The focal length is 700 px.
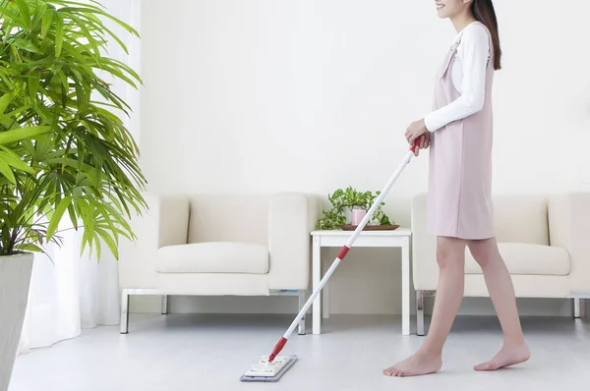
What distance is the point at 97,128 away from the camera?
1790 mm

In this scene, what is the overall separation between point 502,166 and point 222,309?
1869 mm

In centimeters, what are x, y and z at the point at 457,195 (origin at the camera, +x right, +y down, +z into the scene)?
(56, 0, 240)

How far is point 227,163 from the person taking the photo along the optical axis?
14.1 feet

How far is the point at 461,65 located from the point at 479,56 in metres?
0.09

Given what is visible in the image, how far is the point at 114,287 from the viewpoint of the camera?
12.5 feet

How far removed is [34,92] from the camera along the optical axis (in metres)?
1.57

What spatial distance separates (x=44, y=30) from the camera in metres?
1.51

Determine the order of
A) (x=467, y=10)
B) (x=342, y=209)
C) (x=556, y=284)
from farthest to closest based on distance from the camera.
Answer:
(x=342, y=209)
(x=556, y=284)
(x=467, y=10)

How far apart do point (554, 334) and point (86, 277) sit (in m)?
2.39

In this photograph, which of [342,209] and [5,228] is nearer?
[5,228]

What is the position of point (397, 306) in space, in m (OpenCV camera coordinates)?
(0.60, 0.65, 4.11)

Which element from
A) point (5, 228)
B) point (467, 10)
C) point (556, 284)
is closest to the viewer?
point (5, 228)

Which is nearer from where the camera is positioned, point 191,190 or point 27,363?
point 27,363

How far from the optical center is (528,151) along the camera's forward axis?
4.11 meters

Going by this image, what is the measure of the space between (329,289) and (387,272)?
357 millimetres

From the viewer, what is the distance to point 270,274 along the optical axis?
3365mm

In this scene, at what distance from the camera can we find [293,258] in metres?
3.37

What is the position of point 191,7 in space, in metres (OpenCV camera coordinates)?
(-0.65, -1.18, 4.37)

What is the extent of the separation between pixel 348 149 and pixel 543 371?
206cm

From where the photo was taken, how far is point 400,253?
13.7 feet

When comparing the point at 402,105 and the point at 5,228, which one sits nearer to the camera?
the point at 5,228

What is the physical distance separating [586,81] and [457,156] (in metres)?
2.12
